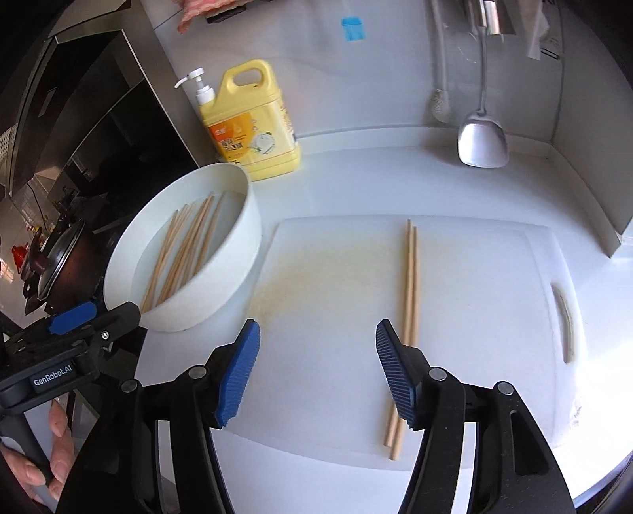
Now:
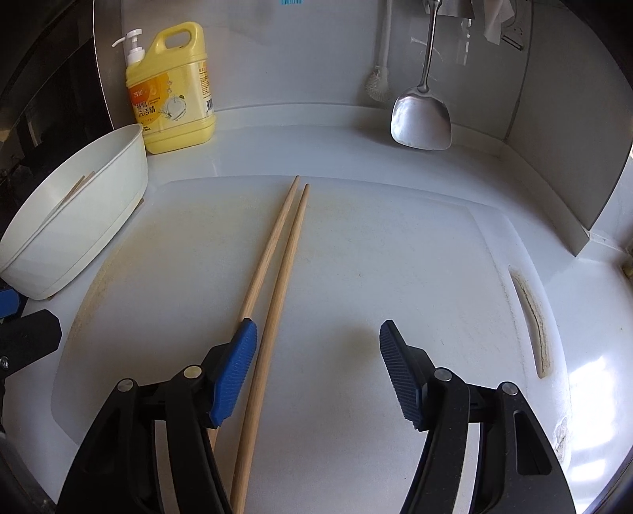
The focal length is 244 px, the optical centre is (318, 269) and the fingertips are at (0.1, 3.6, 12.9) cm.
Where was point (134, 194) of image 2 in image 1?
[259, 235]
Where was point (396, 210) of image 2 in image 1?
[473, 242]
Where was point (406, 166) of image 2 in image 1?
[473, 185]
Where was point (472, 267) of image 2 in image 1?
[525, 286]
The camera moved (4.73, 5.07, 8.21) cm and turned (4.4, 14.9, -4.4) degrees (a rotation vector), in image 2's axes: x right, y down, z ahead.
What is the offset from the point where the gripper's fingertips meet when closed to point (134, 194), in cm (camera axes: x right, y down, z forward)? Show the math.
Same point in image 1: (259, 235)
Lens distortion: too large to triangulate
Depth: about 20.1 cm
Right of the camera: about -20.0 cm
Down from the camera: about -8.2 cm
Offset = (right, down, depth) - fingertips = (-20.0, -8.2, 20.1) - (0.1, 3.6, 12.9) = (-20.1, -11.8, 7.2) cm
If I closed now, would that point be between the fingertips? no
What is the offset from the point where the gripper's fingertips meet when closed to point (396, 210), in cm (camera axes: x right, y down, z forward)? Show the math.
Same point in image 1: (473, 242)
Lens distortion: large, but it has little effect on this depth
Without the rotation = (473, 242) rotated by (-4.4, -14.9, 4.4) degrees = (395, 271)
Parallax in y = 271 - 210 = 61 px
Pixels from centre = 271 - 269 = 2 px
Depth = (focal length * move down - pixels from centre * move ahead) / parallax = (244 * 5.07 - 2 * 8.21) / 61 = (1237.08 - 16.42) / 61 = 1220.66 / 61 = 20.0 cm
Right of the camera: about 6.8 cm
Down from the camera: about -5.1 cm
Offset = (right, down, depth) - fingertips = (6.8, -5.1, 20.0) - (0.1, 3.6, 12.9) = (6.7, -8.7, 7.1) cm
If I closed now, would that point be between the fingertips? no
